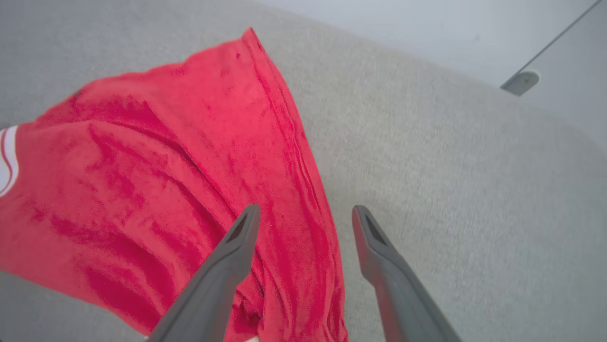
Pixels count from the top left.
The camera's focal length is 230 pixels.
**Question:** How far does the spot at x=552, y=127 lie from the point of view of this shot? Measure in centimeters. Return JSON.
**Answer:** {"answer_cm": 29.9}

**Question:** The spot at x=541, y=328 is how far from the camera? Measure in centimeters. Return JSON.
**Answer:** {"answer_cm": 20.5}

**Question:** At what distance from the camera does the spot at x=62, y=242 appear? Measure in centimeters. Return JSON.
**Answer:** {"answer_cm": 19.8}

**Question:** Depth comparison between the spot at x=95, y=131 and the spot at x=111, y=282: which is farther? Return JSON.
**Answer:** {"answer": "spot at x=95, y=131"}

